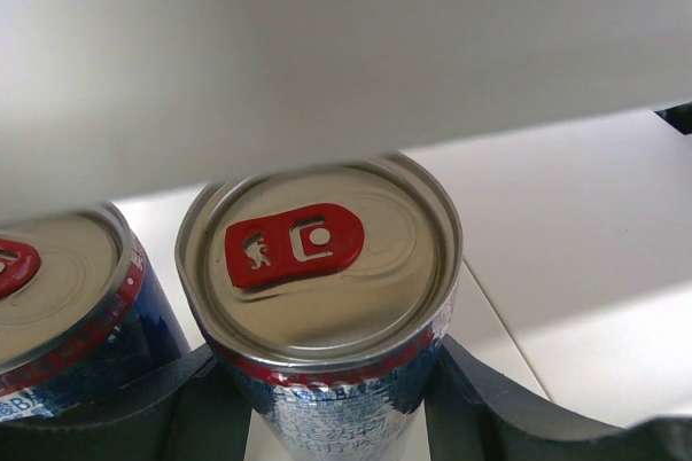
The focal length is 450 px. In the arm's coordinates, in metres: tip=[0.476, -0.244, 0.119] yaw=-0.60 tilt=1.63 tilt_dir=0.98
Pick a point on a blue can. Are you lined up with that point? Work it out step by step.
Blue can: pixel (84, 318)
Where the gripper would land if lowered straight down: (342, 331)
Error right in the image ≈ -0.047 m
Error up in the image ≈ -0.038 m, ignoring height (the point only appears above the landing spot because of the viewpoint)
Image right, in the arm's axes = (cos(yaw), sin(yaw)) = (cos(-0.60), sin(-0.60)) = (0.825, -0.565)
Image up, in the arm's axes = (-sin(yaw), cos(yaw)) = (0.565, 0.825)
Move = error right × image right + error up × image up = -0.047 × (0.825, -0.565) + (-0.038) × (0.565, 0.825) = (-0.060, -0.005) m
New position = tip + move = (0.476, -0.244) + (-0.060, -0.005) = (0.416, -0.249) m
Length of the move = √((-0.060)² + (-0.005)²) = 0.060 m
Lined up (within 0.02 m)? 0.060 ≥ 0.02, so no
